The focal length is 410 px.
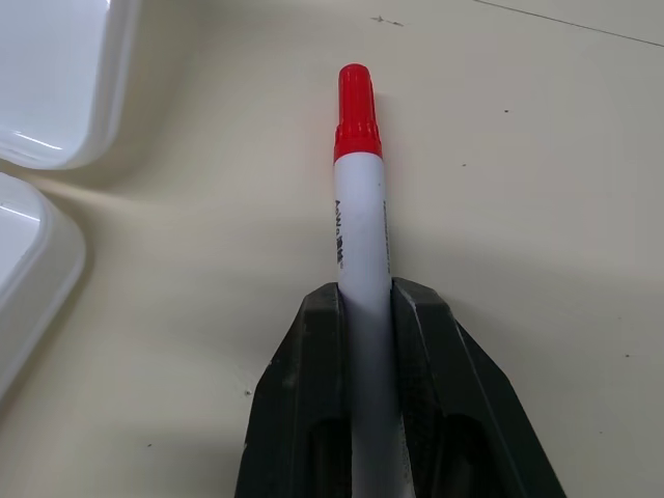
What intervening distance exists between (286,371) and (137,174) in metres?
0.083

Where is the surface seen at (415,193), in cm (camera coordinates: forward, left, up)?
(12.3, -2.7, 1.8)

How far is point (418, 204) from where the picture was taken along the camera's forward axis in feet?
0.398

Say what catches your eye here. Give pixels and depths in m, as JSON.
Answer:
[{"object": "red marker", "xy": [362, 222], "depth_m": 0.096}]

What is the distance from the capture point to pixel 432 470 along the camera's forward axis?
0.066 meters

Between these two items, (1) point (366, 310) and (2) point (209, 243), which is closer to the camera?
(1) point (366, 310)

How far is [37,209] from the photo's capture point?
10.7cm

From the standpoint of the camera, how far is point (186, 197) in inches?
4.68

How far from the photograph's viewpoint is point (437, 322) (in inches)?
2.88

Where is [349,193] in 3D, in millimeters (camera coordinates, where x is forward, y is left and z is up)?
(99, -6, 14)

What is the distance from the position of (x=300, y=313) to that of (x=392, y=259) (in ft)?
0.145

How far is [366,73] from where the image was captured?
0.114 meters

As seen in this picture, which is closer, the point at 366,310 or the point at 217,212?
the point at 366,310

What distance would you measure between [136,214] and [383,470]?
3.64 inches

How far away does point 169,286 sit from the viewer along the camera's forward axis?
0.109m

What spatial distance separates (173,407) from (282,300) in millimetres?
37

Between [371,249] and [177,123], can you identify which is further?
[177,123]

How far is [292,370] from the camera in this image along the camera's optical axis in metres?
0.067
